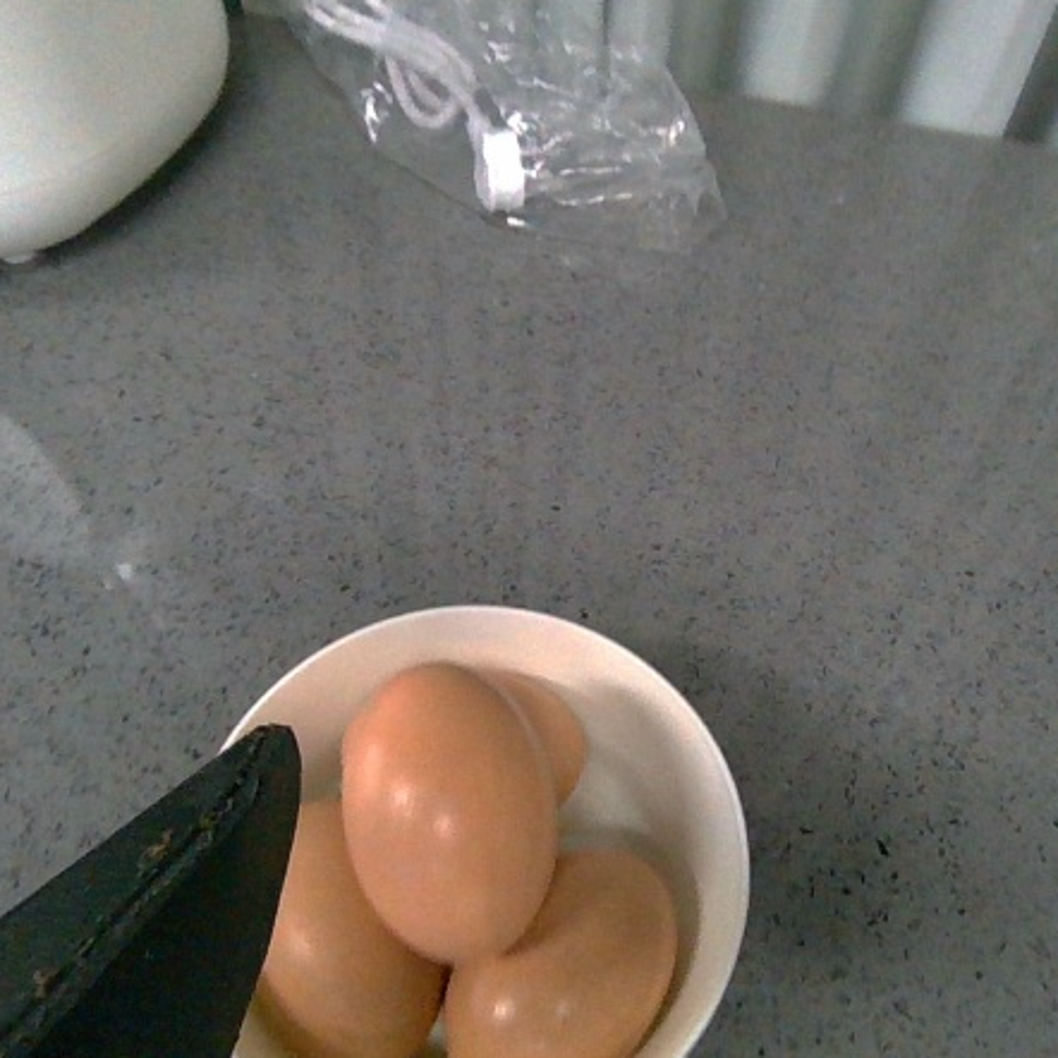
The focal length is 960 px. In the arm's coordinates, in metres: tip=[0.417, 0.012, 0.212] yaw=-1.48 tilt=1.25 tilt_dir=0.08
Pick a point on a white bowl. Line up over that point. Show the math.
White bowl: pixel (654, 795)
Spot straight below the gripper: (605, 1041)
Offset right in the picture ≈ 0.013 m
Offset up in the picture ≈ 0.060 m
Picture right, in the arm's axes = (cos(yaw), sin(yaw)) = (cos(-1.48), sin(-1.48)) = (0.091, -0.996)
Picture up, in the arm's axes = (-sin(yaw), cos(yaw)) = (0.996, 0.091)
Move = offset right × picture right + offset up × picture up = 0.013 × (0.091, -0.996) + 0.060 × (0.996, 0.091) = (0.061, -0.007) m
Target = tip + move = (0.417, 0.012) + (0.061, -0.007) = (0.478, 0.005) m
Length of the move = √(0.061² + (-0.007)²) = 0.061 m
Lined up before moving (within 0.02 m)? 0.061 ≥ 0.02, so no
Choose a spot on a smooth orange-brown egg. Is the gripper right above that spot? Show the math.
Smooth orange-brown egg: pixel (542, 1018)
Spot straight below the gripper: (605, 1041)
Offset right in the picture ≈ -0.013 m
Offset up in the picture ≈ 0.003 m
Picture right, in the arm's axes = (cos(yaw), sin(yaw)) = (cos(-1.48), sin(-1.48)) = (0.091, -0.996)
Picture up, in the arm's axes = (-sin(yaw), cos(yaw)) = (0.996, 0.091)
Move = offset right × picture right + offset up × picture up = -0.013 × (0.091, -0.996) + 0.003 × (0.996, 0.091) = (0.002, 0.013) m
Target = tip + move = (0.417, 0.012) + (0.002, 0.013) = (0.419, 0.025) m
Length of the move = √(0.002² + 0.013²) = 0.013 m
Lined up (within 0.02 m)? 0.013 < 0.02, so yes
